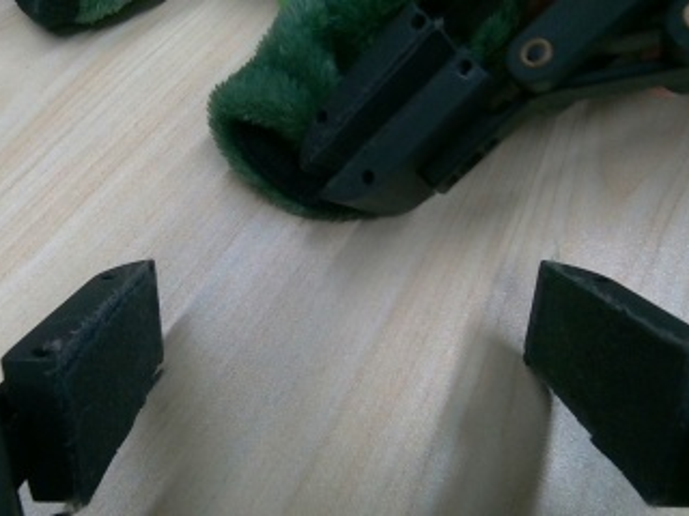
Q1. Can you tell how far the spot at 556,349 is from the camera? Give it in millimetres. Digits only.
A1. 85

Q2. Estimate the distance from the camera to the spot at 61,166. Give it in millimetres. Digits only.
A2. 121

Q3. Distance of the spot at 556,478 from the lens? Give it in millimetres. Digits only.
A3. 95

Q4. Could you estimate how far the spot at 395,226 is from the camera? Give it in millimetres. Digits only.
A4. 120

Q5. How distant is the spot at 326,377 from the spot at 556,349? Give it in millimetres. Digits only.
A5. 45

